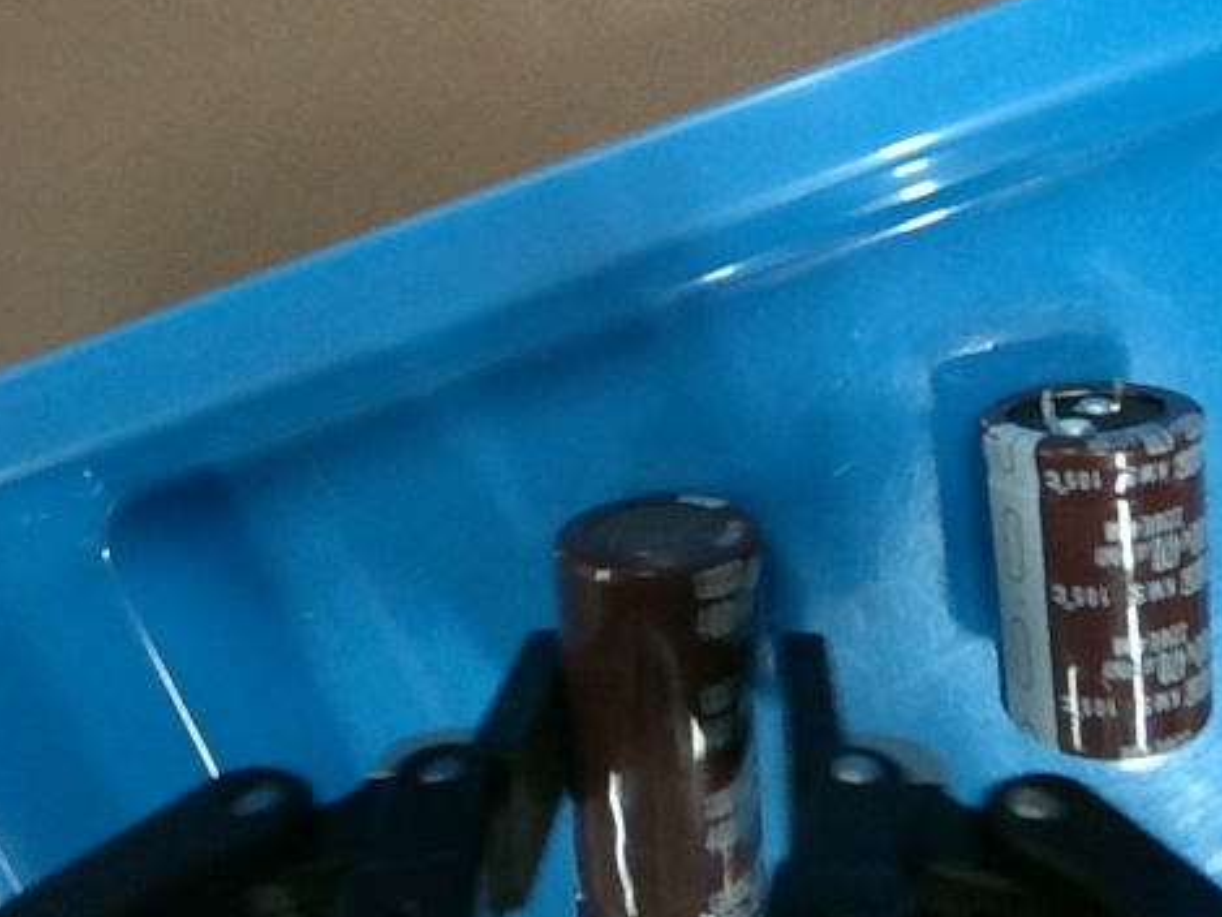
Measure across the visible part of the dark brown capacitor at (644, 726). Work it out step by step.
Physical size: about 2.5 cm
Edge pixels: (569, 726), (751, 726)
Size in pixels = 751 - 569 = 182 px
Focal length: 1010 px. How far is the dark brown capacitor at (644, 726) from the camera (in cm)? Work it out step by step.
Depth = focal length * physical size / size in pixels = 1010 * 2.5 / 182 = 13.9 cm
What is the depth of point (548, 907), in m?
0.173
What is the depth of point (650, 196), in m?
0.115
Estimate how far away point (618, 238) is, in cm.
11.6
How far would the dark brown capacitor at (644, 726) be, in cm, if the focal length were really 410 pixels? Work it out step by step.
Depth = focal length * physical size / size in pixels = 410 * 2.5 / 182 = 5.6 cm
